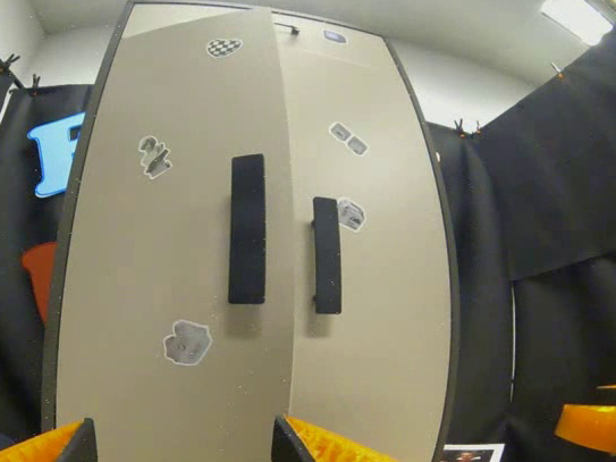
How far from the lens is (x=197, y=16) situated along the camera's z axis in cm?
53.9

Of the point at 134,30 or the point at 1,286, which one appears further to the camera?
the point at 1,286

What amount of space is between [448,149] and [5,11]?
2.092m

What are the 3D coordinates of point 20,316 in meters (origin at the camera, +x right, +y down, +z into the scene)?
(-0.745, 0.250, 0.729)

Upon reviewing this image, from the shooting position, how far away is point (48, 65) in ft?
4.661

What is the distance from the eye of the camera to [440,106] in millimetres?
1694

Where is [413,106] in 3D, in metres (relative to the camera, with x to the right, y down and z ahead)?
(0.186, -0.229, 0.557)

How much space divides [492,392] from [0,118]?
5.819 feet

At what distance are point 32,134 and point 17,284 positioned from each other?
1.773 ft

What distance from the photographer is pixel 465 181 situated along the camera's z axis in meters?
1.085

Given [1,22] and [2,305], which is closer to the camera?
[2,305]

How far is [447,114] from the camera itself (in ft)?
5.528

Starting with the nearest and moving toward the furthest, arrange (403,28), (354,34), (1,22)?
1. (354,34)
2. (1,22)
3. (403,28)

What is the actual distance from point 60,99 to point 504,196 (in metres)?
1.482

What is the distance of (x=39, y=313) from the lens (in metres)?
0.763

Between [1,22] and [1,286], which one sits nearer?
[1,286]

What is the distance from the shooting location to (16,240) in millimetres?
777

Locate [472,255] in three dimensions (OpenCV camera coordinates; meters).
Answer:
(0.463, 0.063, 0.940)

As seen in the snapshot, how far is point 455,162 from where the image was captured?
114.0cm

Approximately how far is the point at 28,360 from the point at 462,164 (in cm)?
147.4

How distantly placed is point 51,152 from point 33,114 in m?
0.235

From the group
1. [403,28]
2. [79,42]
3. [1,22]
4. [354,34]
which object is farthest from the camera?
[403,28]

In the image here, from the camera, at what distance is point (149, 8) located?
520mm
